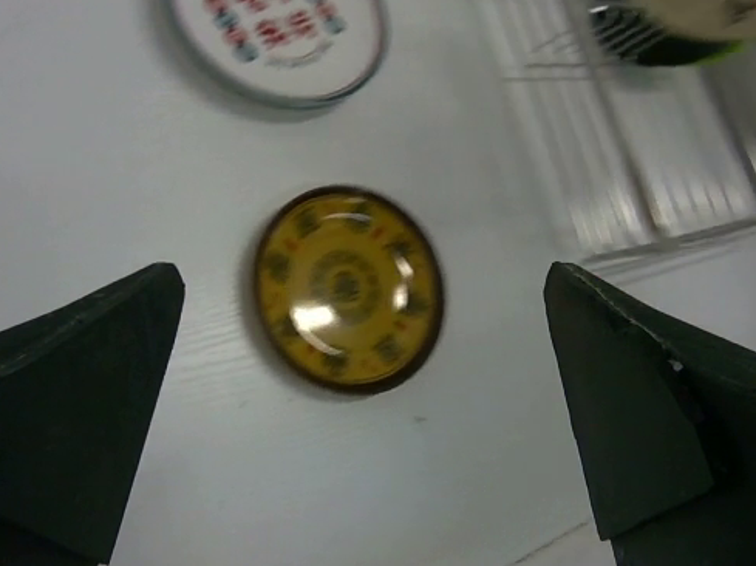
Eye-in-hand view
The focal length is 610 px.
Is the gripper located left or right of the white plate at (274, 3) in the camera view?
right
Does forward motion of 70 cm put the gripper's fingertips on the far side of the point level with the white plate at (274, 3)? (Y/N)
Y
